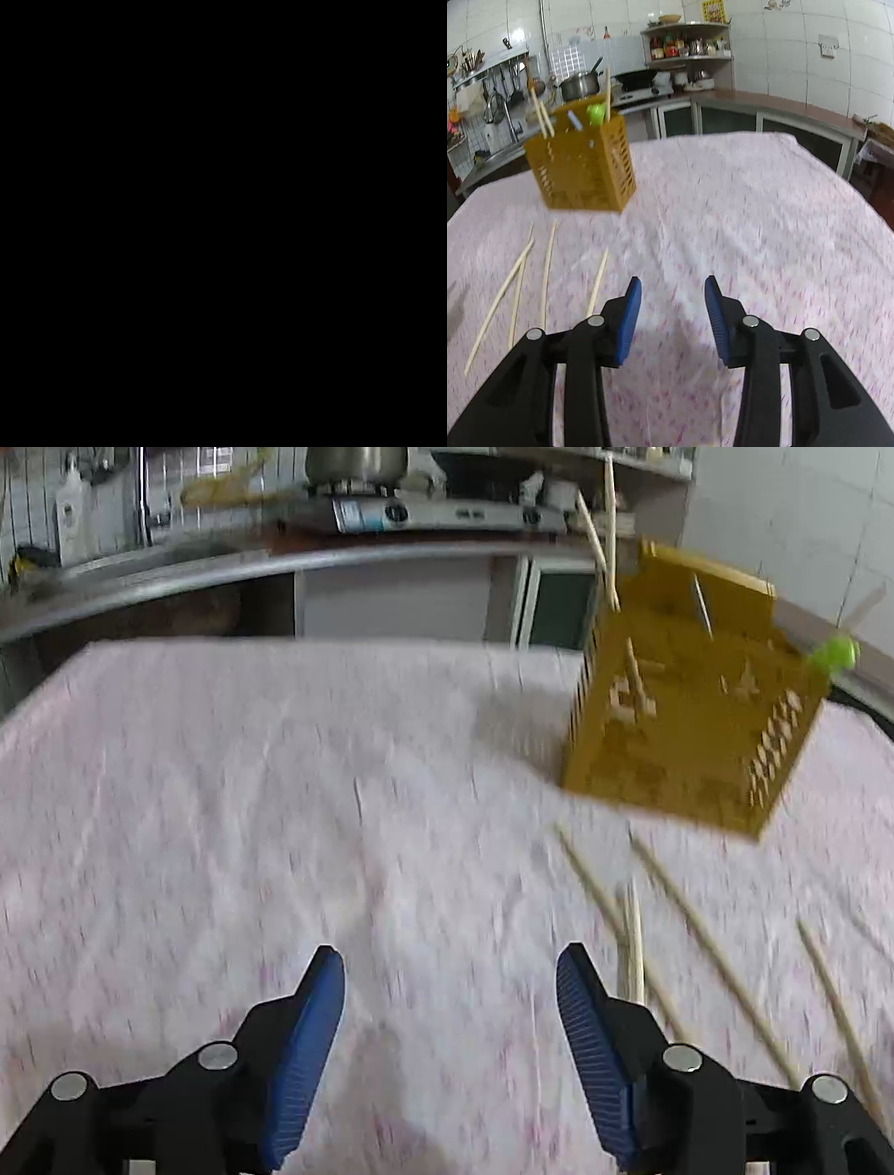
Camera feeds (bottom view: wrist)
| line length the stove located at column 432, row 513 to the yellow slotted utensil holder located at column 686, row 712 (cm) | 98.8 |
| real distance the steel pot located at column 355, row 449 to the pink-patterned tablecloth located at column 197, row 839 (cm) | 108.0 |
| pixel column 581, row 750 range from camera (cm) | 32.2 |
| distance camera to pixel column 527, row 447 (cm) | 155.2 |
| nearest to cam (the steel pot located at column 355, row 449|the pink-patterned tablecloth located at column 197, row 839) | pink-patterned tablecloth |
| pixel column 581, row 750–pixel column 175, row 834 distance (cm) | 25.0 |
